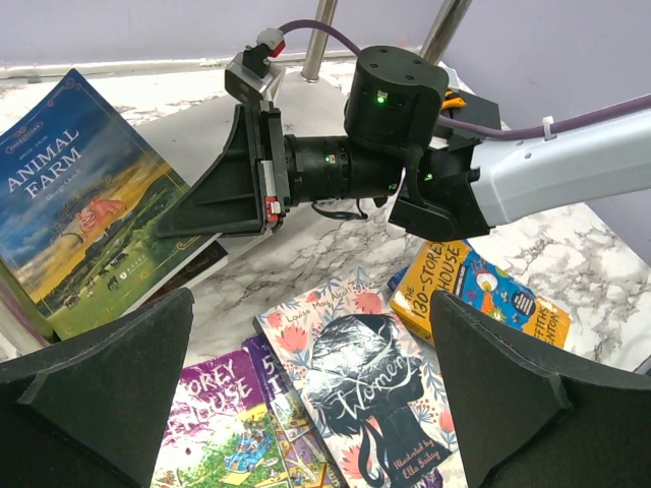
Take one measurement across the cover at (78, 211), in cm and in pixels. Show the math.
Actual size ≈ 14.1 cm
Edges: (11, 271), (150, 147)
Size in pixels = √((150 - 11)² + (271 - 147)²) = 186 px
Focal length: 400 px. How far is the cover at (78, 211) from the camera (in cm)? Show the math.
Distance from the camera = focal length · actual size / size in pixels = 400 · 14.1 / 186 = 30.3 cm
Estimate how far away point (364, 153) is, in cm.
33.5
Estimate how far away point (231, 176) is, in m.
0.318
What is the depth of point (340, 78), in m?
0.746
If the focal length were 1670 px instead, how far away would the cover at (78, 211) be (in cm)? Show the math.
Distance from the camera = focal length · actual size / size in pixels = 1670 · 14.1 / 186 = 126.6 cm
